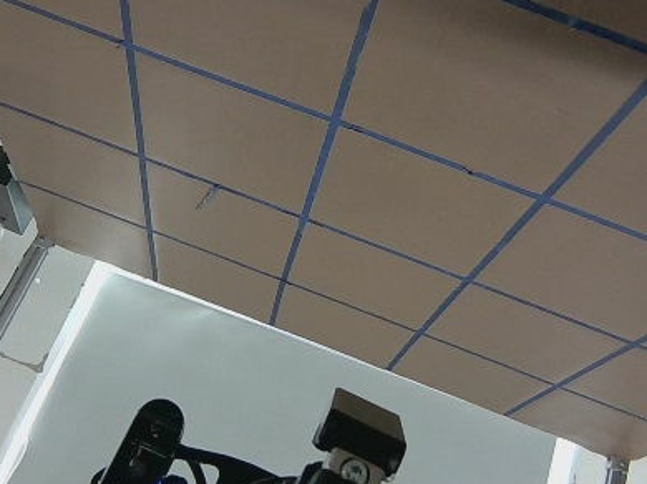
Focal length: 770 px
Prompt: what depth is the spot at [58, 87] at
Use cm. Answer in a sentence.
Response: It's roughly 96 cm from the lens.

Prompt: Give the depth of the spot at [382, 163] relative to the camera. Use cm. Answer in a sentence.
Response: It's roughly 88 cm from the lens.

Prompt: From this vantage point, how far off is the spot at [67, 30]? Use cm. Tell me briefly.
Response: Around 85 cm.

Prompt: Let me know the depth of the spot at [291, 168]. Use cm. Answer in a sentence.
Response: The spot at [291, 168] sits about 95 cm away.

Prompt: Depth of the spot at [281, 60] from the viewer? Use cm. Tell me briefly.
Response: Approximately 78 cm.

